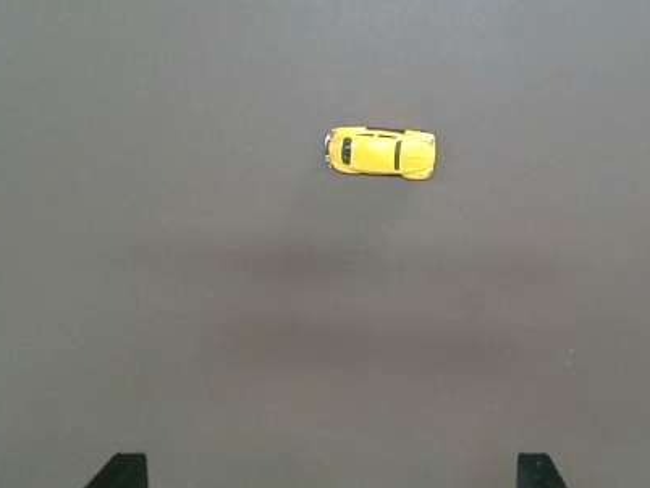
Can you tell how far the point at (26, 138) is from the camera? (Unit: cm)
Estimated at 67.4 cm.
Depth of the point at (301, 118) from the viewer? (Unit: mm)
I'd say 636 mm.
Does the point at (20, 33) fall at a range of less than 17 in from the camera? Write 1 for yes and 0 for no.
0
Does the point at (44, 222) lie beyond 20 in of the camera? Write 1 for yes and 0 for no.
1
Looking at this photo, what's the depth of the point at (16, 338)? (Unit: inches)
Approximately 28.9 in.
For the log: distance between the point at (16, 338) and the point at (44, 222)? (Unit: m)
Estimated: 0.143 m.
